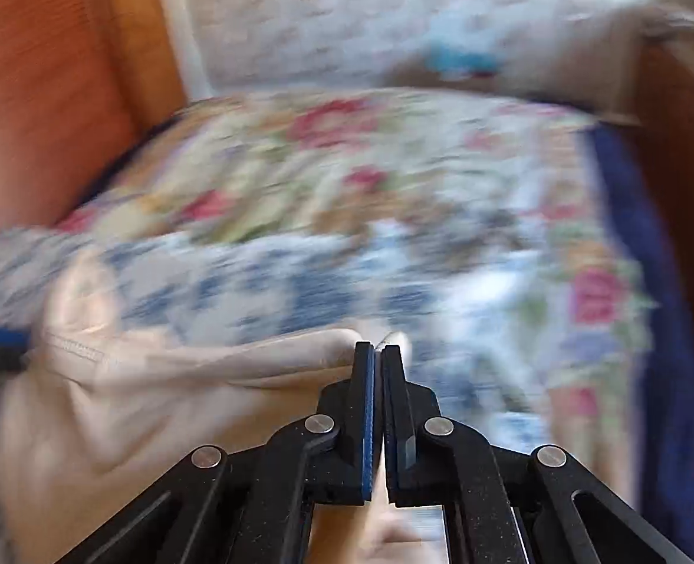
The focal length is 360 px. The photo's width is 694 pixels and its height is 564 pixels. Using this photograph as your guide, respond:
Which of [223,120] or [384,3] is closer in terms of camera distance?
[223,120]

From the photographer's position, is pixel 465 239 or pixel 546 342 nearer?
pixel 546 342

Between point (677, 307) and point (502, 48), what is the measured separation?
1.470 metres

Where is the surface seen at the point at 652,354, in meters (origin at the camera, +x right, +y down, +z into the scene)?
(0.442, 0.116, 0.384)

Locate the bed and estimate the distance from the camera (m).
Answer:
(384, 163), 0.783 m

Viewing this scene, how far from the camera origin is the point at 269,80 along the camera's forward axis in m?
1.813

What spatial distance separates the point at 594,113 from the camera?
1350 millimetres

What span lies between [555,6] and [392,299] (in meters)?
1.741

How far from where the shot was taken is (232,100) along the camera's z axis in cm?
114.8

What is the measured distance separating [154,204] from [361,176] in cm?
51.1

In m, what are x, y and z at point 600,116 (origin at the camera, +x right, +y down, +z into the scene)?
(1.230, -0.797, 1.316)

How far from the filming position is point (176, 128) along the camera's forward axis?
3.367 feet

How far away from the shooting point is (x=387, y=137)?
857mm

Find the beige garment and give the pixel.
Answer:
(119, 399)

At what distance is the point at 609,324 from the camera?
0.439m

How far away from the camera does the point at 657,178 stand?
1055mm

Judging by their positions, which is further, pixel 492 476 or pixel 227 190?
pixel 227 190

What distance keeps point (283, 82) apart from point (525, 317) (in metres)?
1.872

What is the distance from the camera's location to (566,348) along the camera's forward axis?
0.435 m
